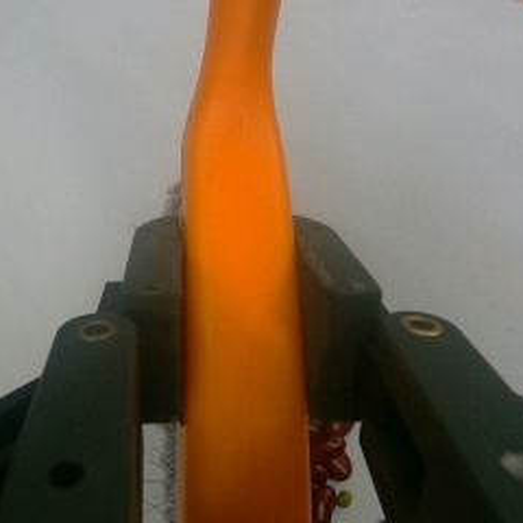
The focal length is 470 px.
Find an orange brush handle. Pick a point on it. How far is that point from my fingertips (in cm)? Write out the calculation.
Where the fingertips would meet: pixel (232, 297), depth ~ 11.2 cm
Orange brush handle: pixel (242, 476), depth ~ 7.6 cm
Forward = object depth - fingertip depth = 7.6 - 11.2 = -3.6 cm
Right of the fingertips ~ -0.1 cm
Down from the fingertips ~ 2.6 cm
Straight-line distance = sqrt(forward**2 + right**2 + down**2) = sqrt((-3.6)**2 + (-0.1)**2 + 2.6**2) = 4.4 cm
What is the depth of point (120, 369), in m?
0.065
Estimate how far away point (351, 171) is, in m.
0.198
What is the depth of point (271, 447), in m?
0.079
